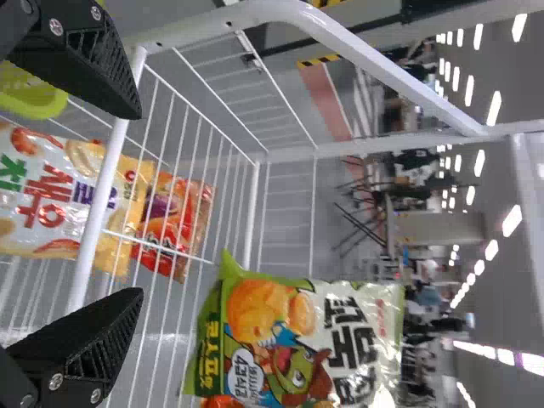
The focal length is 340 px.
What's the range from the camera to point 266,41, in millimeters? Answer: 2821 millimeters.
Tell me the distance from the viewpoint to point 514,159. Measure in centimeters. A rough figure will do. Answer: 39 centimeters.
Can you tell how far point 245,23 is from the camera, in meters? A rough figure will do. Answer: 0.28 meters.
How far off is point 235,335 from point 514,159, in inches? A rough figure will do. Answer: 15 inches.
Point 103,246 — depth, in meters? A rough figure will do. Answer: 0.46 meters.
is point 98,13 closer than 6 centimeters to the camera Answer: No.
